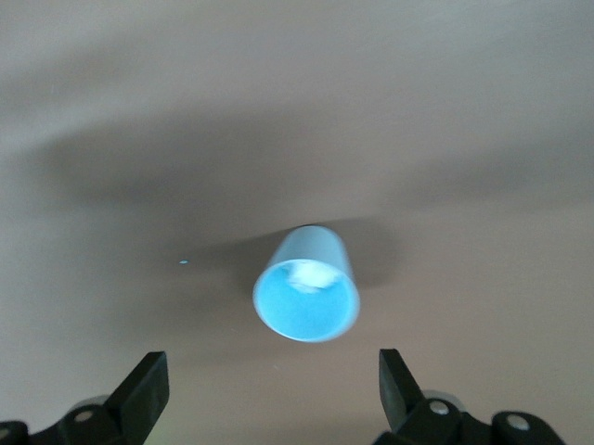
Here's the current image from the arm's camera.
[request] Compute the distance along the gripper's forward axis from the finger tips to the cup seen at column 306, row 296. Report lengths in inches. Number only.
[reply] 5.7
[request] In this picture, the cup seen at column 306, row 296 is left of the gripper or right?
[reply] right
